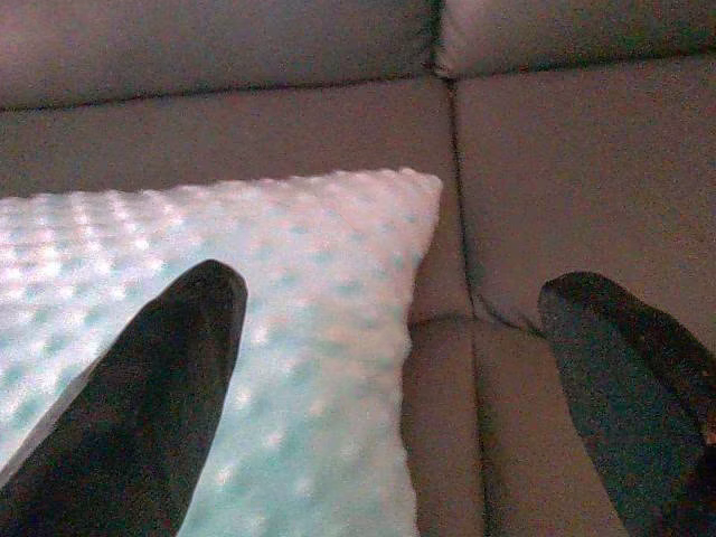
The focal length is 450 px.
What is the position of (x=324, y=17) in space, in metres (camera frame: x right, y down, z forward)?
(-0.030, -0.220, 0.404)

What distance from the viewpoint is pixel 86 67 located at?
43.7cm

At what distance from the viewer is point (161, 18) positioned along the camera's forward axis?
0.40m

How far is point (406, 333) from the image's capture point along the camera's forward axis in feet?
0.78

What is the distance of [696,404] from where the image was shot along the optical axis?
6.1cm

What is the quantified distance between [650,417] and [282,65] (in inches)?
16.86

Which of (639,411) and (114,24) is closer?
(639,411)

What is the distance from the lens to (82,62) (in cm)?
43.4

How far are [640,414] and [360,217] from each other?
0.601ft

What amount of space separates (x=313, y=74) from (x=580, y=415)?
40.5 cm

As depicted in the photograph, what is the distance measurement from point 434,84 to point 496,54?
0.06 meters

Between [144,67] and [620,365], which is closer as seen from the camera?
[620,365]

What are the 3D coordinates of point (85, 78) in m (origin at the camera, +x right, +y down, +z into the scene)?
(-0.268, -0.181, 0.443)

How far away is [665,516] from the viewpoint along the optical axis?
0.07 meters

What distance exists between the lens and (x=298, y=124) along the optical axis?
0.38m

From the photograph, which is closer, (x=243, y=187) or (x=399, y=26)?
(x=243, y=187)

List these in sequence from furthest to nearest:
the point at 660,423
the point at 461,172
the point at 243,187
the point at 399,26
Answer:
the point at 399,26 > the point at 461,172 > the point at 243,187 > the point at 660,423

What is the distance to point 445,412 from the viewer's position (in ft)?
0.73

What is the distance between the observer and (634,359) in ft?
0.23

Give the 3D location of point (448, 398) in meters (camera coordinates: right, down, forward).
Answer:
(0.045, 0.068, 0.227)

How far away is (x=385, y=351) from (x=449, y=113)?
243 mm

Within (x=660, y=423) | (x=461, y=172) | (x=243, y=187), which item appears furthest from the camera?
(x=461, y=172)
